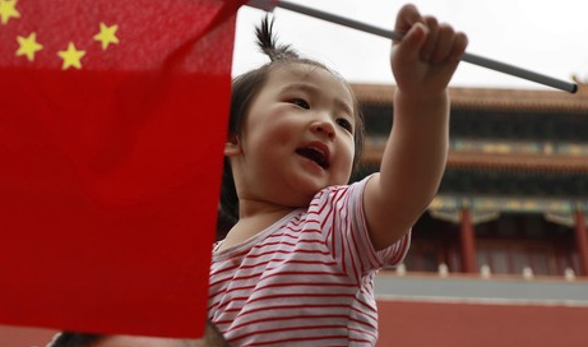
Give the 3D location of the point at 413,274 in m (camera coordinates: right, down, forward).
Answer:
(1.63, 1.39, 10.39)

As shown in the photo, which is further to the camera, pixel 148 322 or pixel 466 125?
pixel 466 125

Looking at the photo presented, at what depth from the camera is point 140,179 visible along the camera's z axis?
1.01 metres

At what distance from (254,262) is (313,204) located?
0.43 feet

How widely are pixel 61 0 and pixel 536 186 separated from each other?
12.0 m

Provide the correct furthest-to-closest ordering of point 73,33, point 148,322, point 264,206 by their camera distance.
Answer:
point 264,206
point 73,33
point 148,322

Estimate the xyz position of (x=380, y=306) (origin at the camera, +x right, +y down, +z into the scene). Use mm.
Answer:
(1141, 1760, 10022)

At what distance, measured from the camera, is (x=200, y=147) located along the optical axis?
1.04m

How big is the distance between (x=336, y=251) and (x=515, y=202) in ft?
38.3

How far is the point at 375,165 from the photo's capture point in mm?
10582

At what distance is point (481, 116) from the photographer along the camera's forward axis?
1371 cm

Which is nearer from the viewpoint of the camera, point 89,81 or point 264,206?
point 89,81

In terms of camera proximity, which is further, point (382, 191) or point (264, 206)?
point (264, 206)

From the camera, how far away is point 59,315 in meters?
0.91

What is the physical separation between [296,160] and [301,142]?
3 centimetres

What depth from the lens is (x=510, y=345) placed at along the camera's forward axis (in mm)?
9913

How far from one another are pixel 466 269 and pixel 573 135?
153 inches

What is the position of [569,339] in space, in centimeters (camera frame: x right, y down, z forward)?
(359, 218, 999)

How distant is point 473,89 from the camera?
592 inches

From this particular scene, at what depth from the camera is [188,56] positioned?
42.9 inches

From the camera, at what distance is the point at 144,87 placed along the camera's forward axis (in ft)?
3.49

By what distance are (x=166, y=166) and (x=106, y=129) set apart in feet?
0.32

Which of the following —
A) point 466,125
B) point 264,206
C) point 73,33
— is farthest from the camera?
point 466,125
